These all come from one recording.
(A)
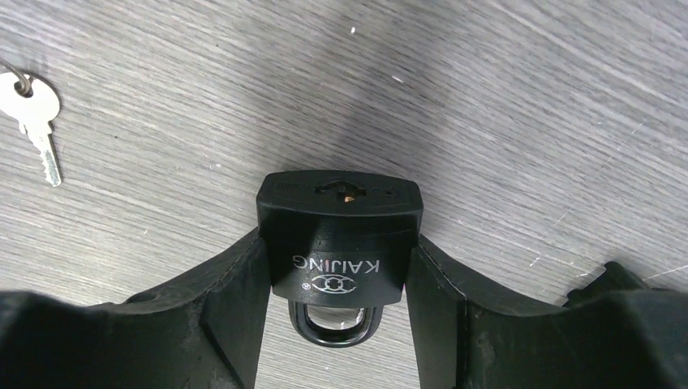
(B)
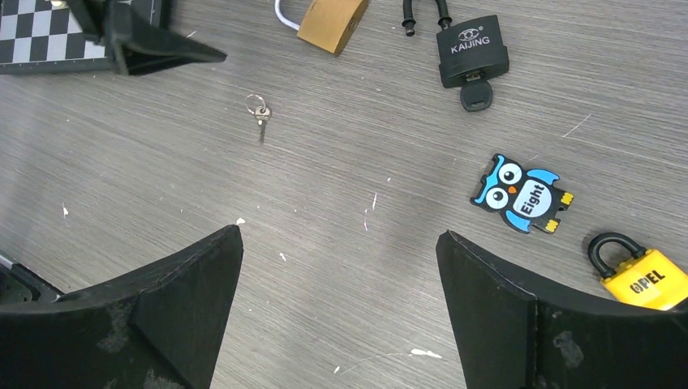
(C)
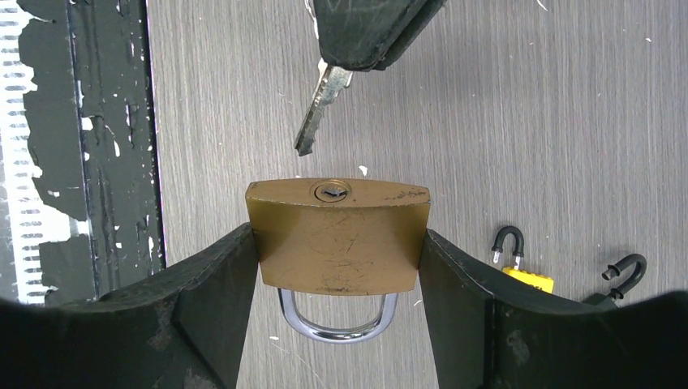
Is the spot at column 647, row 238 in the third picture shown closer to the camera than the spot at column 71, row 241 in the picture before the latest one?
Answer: yes
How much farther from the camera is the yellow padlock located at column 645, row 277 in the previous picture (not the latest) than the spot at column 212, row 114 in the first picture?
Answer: 127 mm
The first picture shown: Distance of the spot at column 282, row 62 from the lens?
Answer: 119 mm
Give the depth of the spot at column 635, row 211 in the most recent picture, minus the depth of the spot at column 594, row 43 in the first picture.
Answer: 251 mm
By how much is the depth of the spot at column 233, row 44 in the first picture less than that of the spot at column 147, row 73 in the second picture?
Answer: 172 mm
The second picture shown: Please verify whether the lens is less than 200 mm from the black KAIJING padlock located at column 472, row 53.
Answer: no
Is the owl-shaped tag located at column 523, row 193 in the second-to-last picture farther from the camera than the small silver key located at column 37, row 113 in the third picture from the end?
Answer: yes
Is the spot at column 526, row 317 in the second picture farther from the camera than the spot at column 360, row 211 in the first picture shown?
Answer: no
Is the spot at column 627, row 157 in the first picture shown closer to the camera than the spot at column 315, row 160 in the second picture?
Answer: yes
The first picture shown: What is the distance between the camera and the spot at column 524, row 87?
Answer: 122 mm
